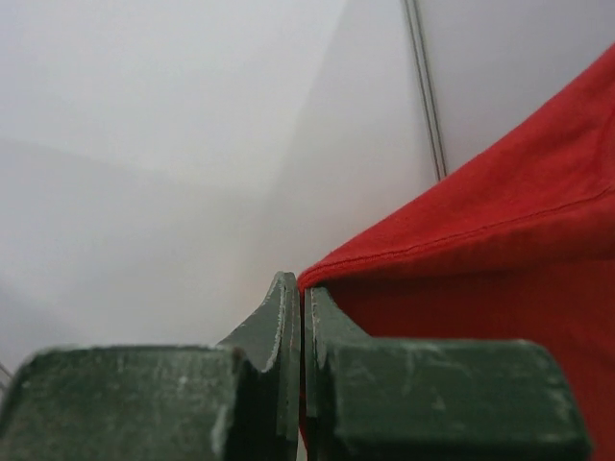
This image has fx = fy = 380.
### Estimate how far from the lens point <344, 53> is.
around 36.8 in

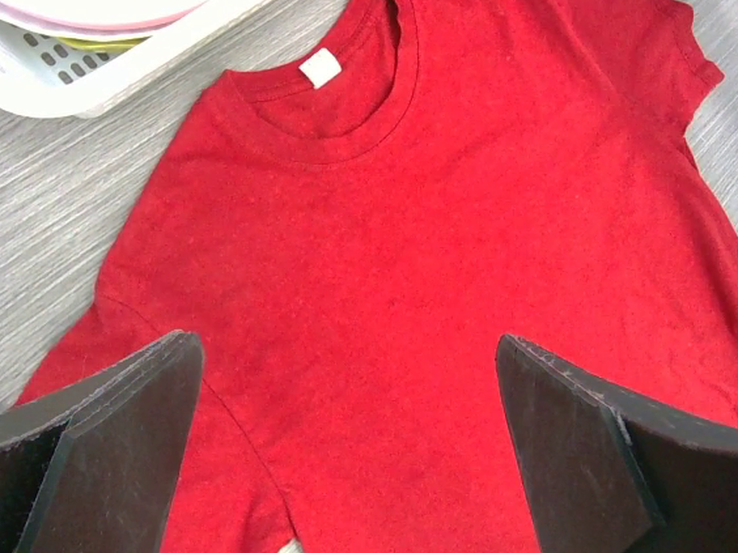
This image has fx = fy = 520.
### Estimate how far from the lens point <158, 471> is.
around 4.5 in

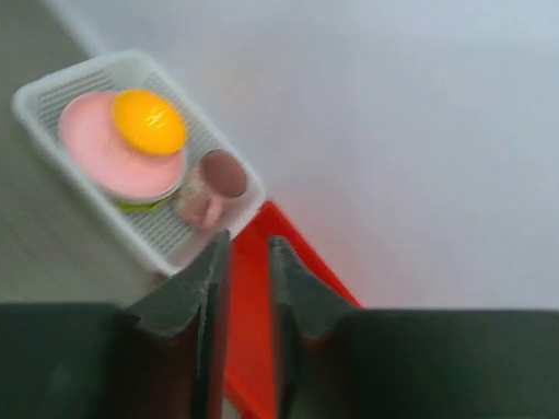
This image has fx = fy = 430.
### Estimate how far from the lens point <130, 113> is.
around 25.3 in

